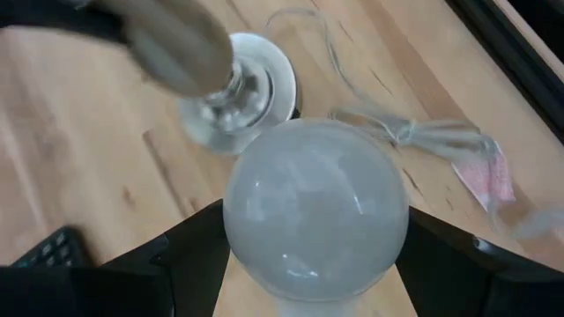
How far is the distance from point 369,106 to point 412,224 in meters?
0.226

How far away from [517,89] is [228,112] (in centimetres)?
27.7

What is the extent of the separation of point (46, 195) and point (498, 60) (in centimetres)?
54.2

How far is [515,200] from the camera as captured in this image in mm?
256

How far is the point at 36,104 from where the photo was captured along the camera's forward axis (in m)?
0.382

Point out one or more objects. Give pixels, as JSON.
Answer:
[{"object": "clear wrapper", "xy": [480, 172]}]

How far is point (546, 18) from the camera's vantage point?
0.874 ft

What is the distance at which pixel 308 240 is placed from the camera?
7.5 centimetres

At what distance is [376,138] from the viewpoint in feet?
0.945

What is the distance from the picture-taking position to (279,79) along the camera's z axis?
0.931 feet

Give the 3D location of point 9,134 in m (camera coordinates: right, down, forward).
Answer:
(-0.374, -0.035, 0.386)

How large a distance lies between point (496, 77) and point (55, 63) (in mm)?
525

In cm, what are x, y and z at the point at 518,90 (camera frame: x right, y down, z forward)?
(22.1, -6.6, 26.6)

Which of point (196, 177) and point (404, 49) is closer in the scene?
point (404, 49)

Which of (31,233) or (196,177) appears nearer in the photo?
(196,177)

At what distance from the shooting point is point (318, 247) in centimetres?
7.5

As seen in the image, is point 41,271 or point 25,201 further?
point 25,201

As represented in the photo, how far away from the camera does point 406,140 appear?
0.921ft
